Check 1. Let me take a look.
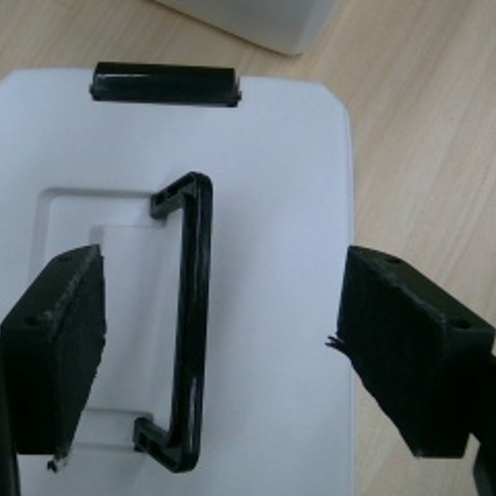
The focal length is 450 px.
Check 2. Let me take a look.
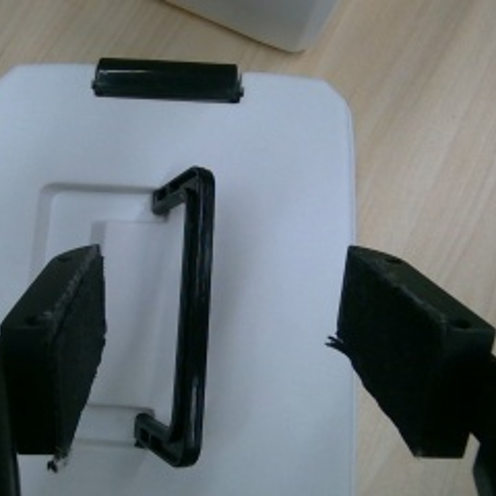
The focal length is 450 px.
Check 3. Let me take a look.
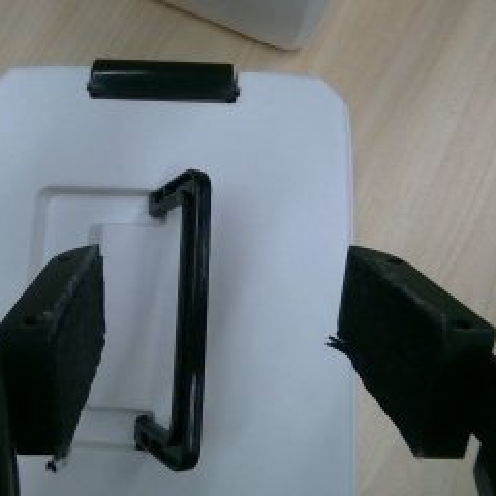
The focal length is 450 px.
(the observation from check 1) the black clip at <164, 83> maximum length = 7 cm.
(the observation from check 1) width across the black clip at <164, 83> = 2 cm.
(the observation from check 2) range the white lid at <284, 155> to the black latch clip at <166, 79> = 6 cm.
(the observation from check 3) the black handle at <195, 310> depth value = 15 cm.
